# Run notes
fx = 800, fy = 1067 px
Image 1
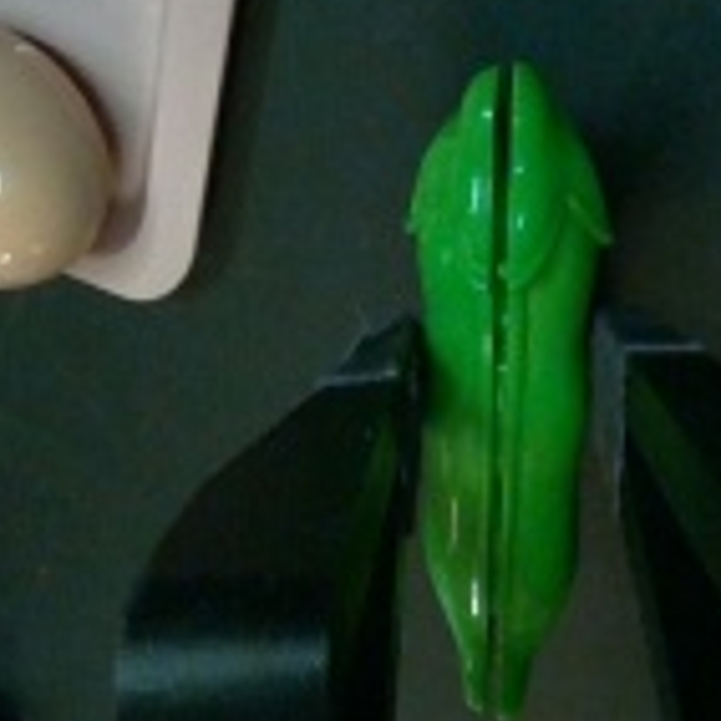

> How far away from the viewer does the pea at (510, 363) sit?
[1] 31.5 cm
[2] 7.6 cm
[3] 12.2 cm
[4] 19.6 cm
[3] 12.2 cm
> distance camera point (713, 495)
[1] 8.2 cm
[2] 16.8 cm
[1] 8.2 cm
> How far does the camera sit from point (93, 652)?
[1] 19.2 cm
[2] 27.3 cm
[2] 27.3 cm
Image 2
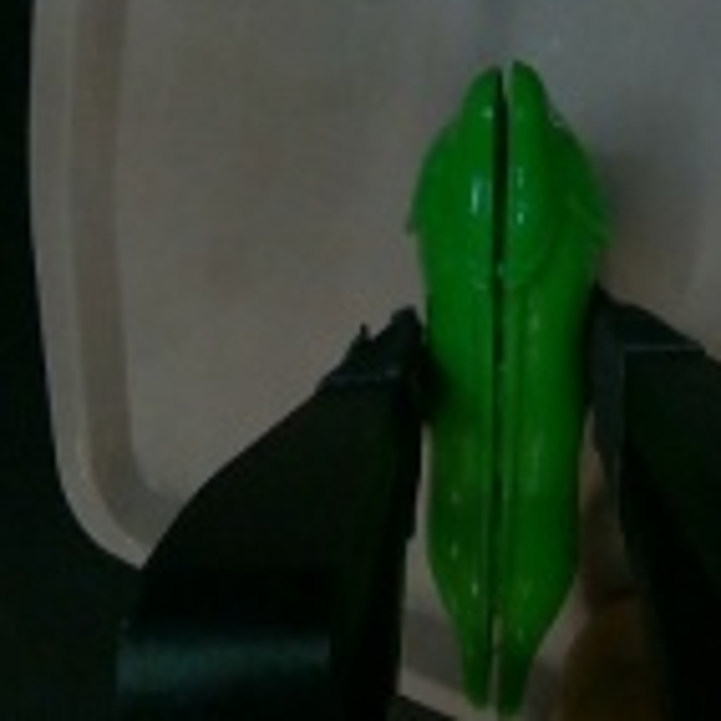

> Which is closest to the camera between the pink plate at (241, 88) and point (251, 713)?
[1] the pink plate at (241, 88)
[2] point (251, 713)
[2] point (251, 713)
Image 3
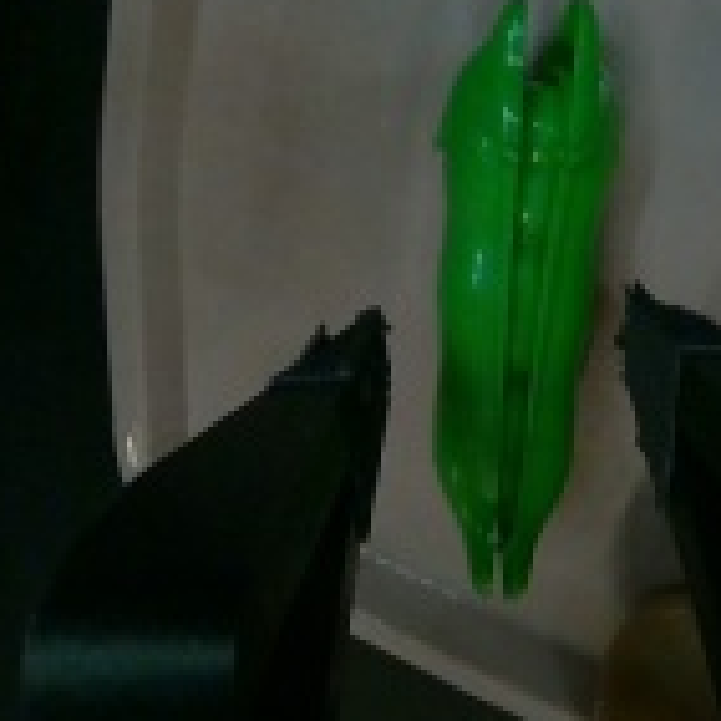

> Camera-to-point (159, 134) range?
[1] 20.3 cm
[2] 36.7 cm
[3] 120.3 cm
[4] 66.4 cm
[1] 20.3 cm
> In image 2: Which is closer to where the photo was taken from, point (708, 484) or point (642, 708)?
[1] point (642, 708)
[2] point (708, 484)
[2] point (708, 484)
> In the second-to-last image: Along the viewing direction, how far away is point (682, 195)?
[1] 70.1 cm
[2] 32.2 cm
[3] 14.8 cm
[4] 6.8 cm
[3] 14.8 cm
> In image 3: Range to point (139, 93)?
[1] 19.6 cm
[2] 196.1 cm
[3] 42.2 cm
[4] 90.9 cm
[1] 19.6 cm
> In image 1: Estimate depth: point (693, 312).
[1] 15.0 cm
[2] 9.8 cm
[1] 15.0 cm
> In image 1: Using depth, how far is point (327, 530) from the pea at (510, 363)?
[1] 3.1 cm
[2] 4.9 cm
[2] 4.9 cm
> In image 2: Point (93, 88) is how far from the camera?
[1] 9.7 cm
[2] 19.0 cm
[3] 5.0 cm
[2] 19.0 cm
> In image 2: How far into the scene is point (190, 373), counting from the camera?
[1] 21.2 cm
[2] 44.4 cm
[1] 21.2 cm
